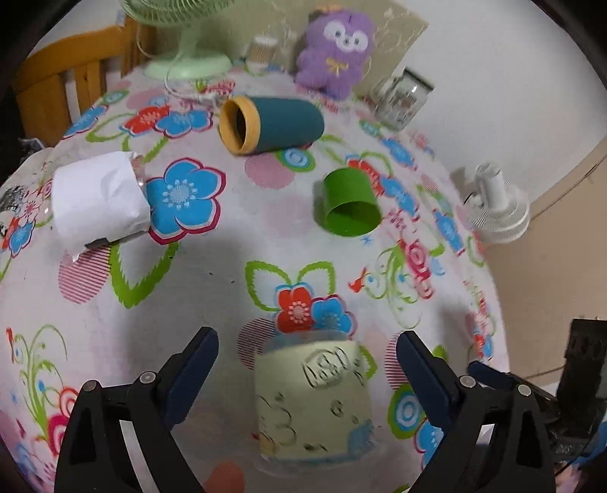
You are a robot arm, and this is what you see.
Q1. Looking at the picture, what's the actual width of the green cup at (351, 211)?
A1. 4.6 cm

